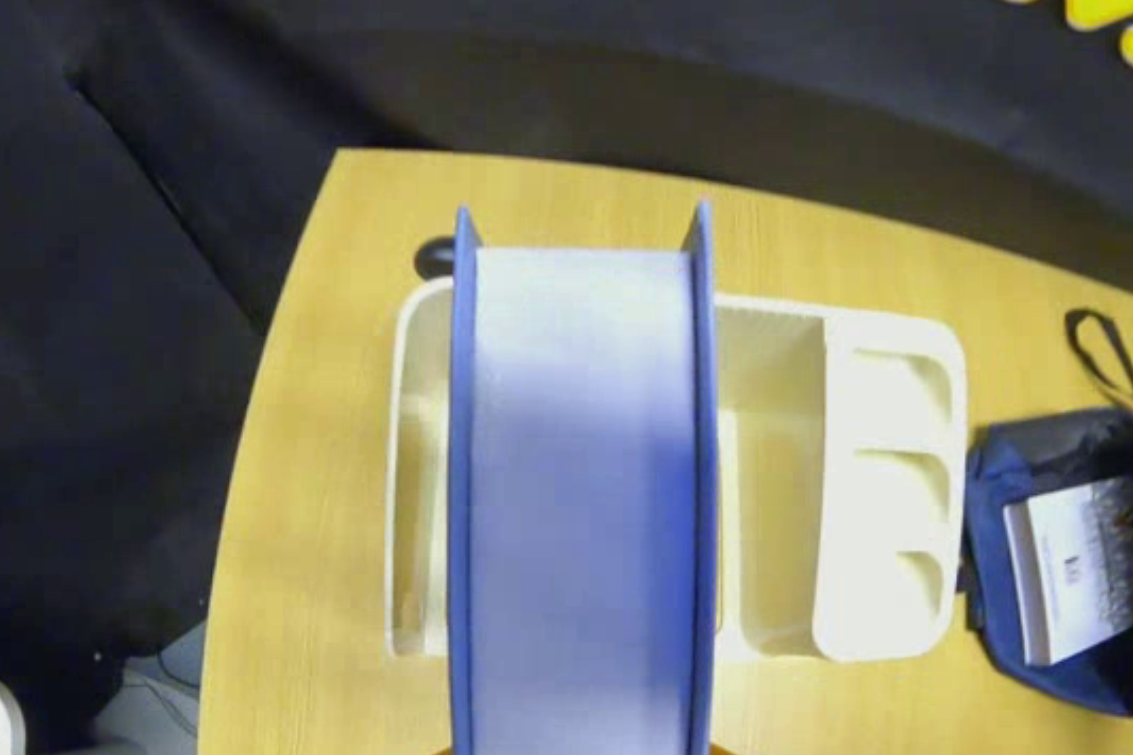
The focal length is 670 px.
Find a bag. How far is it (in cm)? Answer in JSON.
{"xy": [1038, 541], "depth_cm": 46.1}
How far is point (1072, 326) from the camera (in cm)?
58.7
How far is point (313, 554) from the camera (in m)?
0.454
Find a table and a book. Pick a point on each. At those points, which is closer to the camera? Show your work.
Table: pixel (292, 626), depth ≈ 43.6 cm
Book: pixel (577, 626), depth ≈ 11.5 cm
Depths: 11.5 < 43.6
Closer: book
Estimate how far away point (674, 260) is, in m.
0.122
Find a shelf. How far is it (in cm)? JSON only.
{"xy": [844, 498], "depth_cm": 34.9}
